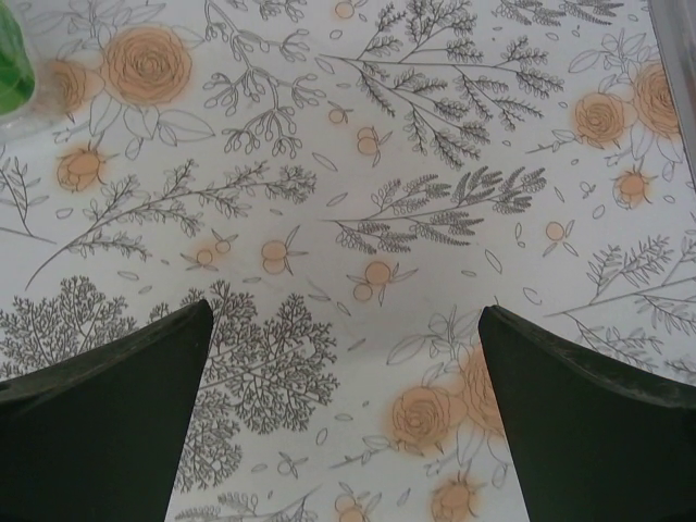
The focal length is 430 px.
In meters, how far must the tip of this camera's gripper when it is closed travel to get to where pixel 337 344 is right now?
0.046

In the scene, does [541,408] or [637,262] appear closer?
[541,408]

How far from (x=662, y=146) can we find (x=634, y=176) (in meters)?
0.024

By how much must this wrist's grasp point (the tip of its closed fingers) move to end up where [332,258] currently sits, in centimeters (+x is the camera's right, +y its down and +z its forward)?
(-0.6, -2.0, 4.5)

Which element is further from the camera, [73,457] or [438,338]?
[438,338]

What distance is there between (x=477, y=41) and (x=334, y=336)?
0.163 meters

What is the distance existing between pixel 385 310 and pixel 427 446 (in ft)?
0.208

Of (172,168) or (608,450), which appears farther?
(172,168)

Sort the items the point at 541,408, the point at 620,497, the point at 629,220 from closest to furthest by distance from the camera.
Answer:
the point at 620,497 → the point at 541,408 → the point at 629,220

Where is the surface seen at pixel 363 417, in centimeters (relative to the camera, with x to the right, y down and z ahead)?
(0.6, 7.0, 18.8)

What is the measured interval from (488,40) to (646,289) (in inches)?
5.80

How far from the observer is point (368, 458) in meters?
0.187

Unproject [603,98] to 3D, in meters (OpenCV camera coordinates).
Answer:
(0.130, -0.083, 0.219)

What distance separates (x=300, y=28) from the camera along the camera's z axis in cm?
20.5

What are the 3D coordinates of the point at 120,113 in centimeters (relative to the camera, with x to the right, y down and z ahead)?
(-10.4, -6.6, 19.1)

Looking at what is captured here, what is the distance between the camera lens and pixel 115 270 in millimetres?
184

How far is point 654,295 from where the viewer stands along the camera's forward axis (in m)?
0.210

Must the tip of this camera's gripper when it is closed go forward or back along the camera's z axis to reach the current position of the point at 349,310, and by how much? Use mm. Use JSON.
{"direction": "forward", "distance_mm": 44}

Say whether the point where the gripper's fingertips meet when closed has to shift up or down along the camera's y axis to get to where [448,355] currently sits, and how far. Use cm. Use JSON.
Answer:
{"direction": "down", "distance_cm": 2.5}

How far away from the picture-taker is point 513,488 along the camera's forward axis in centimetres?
19.2

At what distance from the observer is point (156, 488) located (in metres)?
0.108

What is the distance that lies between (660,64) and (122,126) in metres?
0.273

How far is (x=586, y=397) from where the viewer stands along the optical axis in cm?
8.3

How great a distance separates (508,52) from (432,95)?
0.048 metres

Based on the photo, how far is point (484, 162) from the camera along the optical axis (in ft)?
0.681

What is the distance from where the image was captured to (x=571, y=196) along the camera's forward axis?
0.691 ft

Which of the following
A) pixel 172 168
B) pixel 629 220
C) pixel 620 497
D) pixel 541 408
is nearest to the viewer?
pixel 620 497
